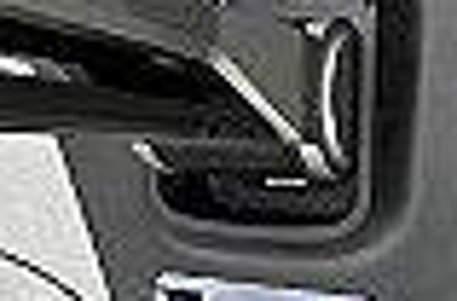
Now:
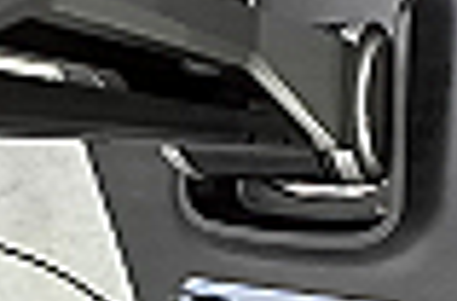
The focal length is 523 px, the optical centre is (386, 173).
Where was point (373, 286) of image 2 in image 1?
[342, 279]
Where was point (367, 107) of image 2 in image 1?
[332, 101]
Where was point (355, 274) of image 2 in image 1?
[325, 268]
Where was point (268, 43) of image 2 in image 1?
[229, 37]
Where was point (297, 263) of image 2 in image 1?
[268, 256]
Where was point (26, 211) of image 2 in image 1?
[0, 208]
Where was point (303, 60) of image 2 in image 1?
[267, 56]
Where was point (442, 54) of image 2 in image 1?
[409, 50]
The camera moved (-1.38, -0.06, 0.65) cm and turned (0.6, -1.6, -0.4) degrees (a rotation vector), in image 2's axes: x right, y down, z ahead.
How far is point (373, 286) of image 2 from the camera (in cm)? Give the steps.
Match in image 1: (342, 279)
Lens distortion: small
Corrected for the turn = (342, 279) rotated by (-0.6, 1.6, 0.4) degrees = (356, 284)
Parallax in x = 356 - 373 = -17 px
Pixels from centre = 356 - 386 = -30 px
Depth = (focal length × move right - pixels from centre × move ahead) / parallax = (523 × (-1.38) - (-30) × 0.65) / (-17) = (-721.74 - (-19.5)) / (-17) = -702.24 / (-17) = 41.3 cm
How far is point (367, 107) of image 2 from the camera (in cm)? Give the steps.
Match in image 1: (332, 101)
Lens distortion: small
Corrected for the turn = (332, 101) rotated by (-0.6, 1.6, 0.4) degrees = (347, 106)
Parallax in x = 347 - 367 = -20 px
Pixels from centre = 347 - 386 = -39 px
Depth = (focal length × move right - pixels from centre × move ahead) / parallax = (523 × (-1.38) - (-39) × 0.65) / (-20) = (-721.74 - (-25.35)) / (-20) = -696.39 / (-20) = 34.8 cm
